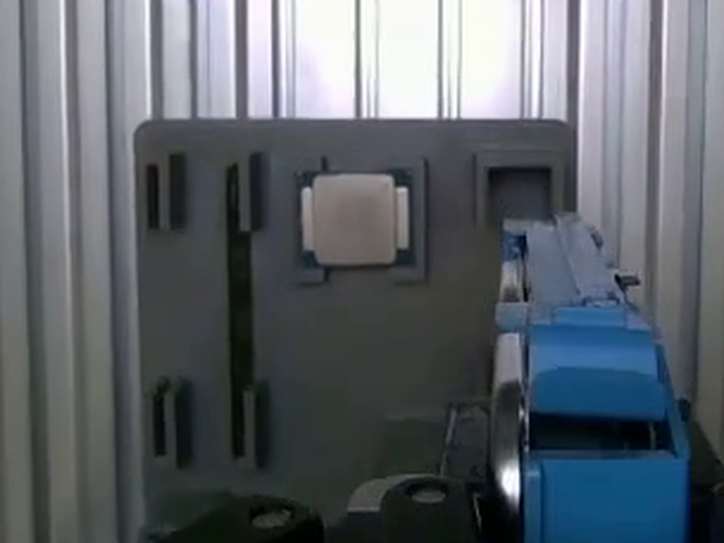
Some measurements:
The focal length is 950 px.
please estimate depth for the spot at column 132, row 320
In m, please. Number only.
0.480
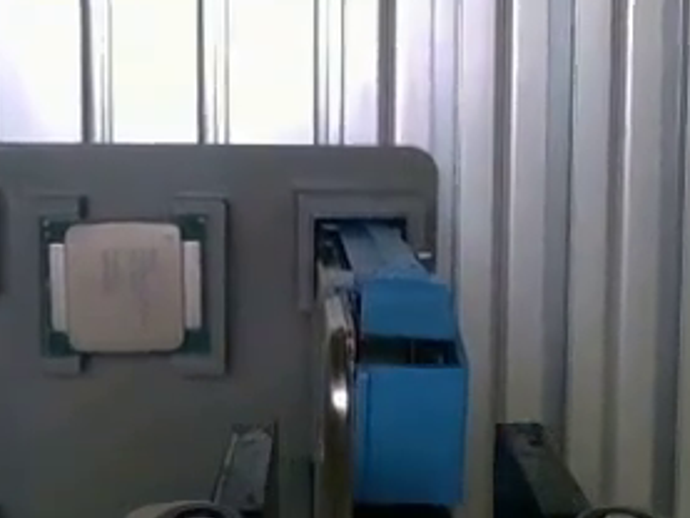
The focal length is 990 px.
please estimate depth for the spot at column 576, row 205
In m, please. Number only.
0.342
